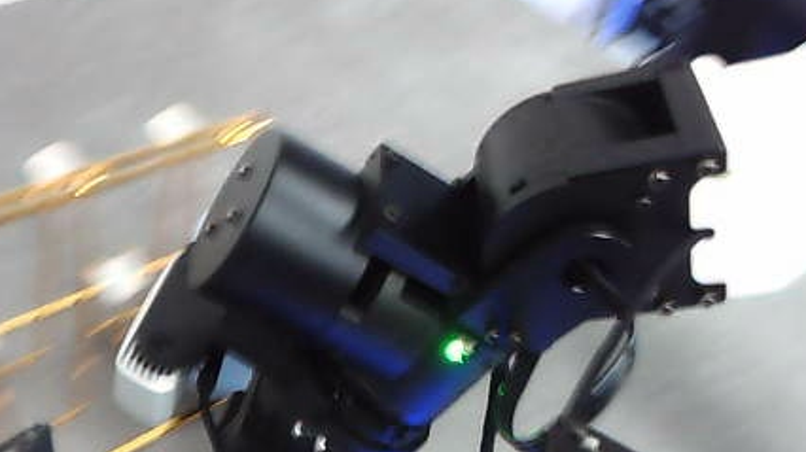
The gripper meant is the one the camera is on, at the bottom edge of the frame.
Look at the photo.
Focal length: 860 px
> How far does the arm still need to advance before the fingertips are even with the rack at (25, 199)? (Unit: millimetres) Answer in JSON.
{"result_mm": 314}
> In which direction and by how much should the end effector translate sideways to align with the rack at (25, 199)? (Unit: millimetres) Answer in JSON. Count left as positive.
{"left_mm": 142}
